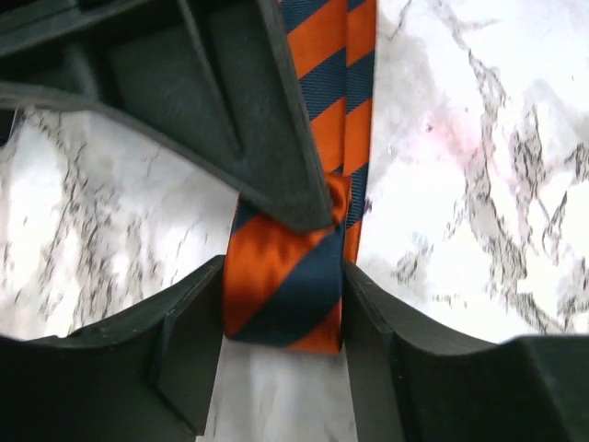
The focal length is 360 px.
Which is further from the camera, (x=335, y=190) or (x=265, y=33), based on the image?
(x=335, y=190)

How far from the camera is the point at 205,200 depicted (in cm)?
16.2

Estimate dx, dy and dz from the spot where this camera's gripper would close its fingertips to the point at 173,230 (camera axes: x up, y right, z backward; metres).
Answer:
(0.016, -0.048, -0.010)

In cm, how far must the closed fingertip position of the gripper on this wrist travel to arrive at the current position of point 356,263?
3.3

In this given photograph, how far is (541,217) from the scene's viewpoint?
158mm

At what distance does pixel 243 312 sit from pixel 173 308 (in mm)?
38

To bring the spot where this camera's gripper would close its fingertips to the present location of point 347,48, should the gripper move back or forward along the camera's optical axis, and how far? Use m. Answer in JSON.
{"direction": "forward", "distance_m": 0.023}

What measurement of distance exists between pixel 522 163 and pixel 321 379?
13.2 centimetres

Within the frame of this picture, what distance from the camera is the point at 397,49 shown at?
7.04 inches

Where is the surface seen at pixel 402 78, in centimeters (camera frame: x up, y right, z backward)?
(7.1, 5.2, -17.5)

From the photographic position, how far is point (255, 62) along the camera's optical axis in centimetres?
11.0

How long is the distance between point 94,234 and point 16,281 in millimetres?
38

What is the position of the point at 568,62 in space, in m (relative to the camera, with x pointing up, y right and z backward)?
(0.080, 0.134, -0.176)

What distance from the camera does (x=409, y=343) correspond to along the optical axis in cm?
6.6

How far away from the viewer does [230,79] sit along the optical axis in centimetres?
11.2

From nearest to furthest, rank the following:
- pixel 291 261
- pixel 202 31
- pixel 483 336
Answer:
1. pixel 202 31
2. pixel 291 261
3. pixel 483 336

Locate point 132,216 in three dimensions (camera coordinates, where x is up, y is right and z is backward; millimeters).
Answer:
(4, -74, -161)

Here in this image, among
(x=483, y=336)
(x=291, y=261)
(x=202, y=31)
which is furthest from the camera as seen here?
(x=483, y=336)

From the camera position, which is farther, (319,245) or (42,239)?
(42,239)

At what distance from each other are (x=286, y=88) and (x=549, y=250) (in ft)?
0.435

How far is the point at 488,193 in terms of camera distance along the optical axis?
0.529 ft

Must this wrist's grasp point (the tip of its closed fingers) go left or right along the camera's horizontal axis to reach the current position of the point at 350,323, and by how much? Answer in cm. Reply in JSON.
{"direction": "right", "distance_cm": 2.6}

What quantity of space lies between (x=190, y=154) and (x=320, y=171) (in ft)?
0.140

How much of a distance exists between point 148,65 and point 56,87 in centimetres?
2.8

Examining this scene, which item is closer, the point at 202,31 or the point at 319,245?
the point at 202,31

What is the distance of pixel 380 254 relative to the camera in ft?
0.511

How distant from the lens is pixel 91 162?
0.550ft
